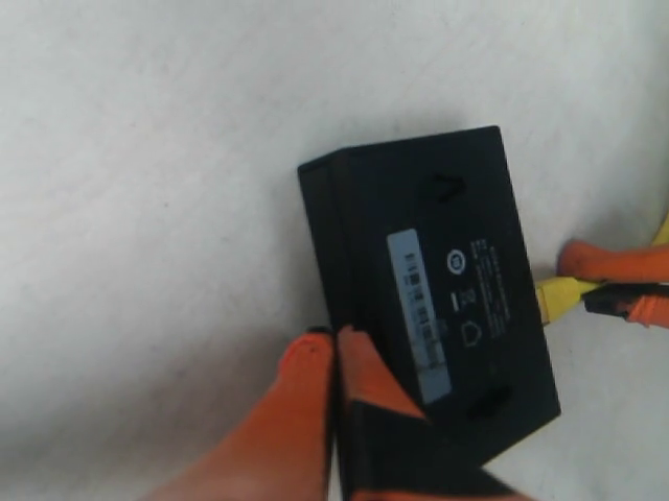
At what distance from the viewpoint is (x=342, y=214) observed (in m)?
0.117

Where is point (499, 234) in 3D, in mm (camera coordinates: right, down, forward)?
(42, 2, 132)

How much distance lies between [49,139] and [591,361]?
182 mm

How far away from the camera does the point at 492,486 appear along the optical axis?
6.3 cm

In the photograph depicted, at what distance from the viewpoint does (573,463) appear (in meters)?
0.174

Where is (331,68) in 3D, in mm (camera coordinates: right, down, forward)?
(0, -44, 144)

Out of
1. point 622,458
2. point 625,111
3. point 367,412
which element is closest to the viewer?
point 367,412

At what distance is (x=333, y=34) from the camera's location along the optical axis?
14.5cm

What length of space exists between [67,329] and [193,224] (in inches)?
1.33

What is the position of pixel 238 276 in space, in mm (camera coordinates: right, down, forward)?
(-23, 12, 125)

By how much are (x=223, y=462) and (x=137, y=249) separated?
61 millimetres

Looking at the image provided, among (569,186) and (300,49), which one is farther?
(569,186)

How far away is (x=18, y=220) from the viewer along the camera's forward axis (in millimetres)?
103

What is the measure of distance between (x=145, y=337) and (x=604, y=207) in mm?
173

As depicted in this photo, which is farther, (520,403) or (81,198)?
(520,403)

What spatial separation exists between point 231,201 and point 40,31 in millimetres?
53

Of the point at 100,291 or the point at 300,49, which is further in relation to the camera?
the point at 300,49

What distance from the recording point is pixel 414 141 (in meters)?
0.120

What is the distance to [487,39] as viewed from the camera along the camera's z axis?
0.177 m

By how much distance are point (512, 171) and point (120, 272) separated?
12.8 centimetres

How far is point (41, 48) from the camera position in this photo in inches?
4.26

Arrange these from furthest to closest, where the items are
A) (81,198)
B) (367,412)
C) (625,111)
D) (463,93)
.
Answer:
1. (625,111)
2. (463,93)
3. (81,198)
4. (367,412)

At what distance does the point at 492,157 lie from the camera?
134 millimetres
